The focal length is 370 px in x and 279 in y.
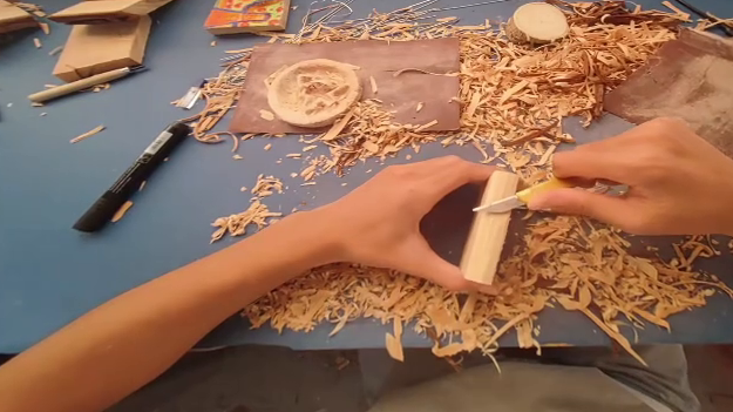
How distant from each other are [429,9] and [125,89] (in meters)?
0.360

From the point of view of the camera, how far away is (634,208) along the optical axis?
0.643ft

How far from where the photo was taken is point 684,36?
25.3cm

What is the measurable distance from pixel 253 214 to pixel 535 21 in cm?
35.4

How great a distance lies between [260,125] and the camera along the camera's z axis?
369 millimetres

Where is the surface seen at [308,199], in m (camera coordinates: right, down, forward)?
(-0.048, -0.010, 0.345)

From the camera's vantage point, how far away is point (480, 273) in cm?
22.0

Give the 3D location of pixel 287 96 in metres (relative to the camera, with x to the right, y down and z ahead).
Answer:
(-0.080, -0.140, 0.357)

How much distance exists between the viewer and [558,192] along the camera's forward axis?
212 millimetres

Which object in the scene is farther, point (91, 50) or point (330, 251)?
point (91, 50)

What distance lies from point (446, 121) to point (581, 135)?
0.392ft

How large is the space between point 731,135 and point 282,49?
0.432 meters

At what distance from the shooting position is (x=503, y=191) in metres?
0.224

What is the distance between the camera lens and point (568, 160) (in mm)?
207

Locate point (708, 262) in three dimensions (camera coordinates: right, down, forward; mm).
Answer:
(241, 56, 255)

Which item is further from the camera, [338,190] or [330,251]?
[338,190]

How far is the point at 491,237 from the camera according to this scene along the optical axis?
221 millimetres

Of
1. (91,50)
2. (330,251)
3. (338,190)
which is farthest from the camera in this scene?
(91,50)

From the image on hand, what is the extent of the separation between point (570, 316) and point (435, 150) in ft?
0.607

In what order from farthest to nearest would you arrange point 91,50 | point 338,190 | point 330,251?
point 91,50 > point 338,190 > point 330,251

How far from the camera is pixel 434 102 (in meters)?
0.318

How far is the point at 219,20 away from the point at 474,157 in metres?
0.355
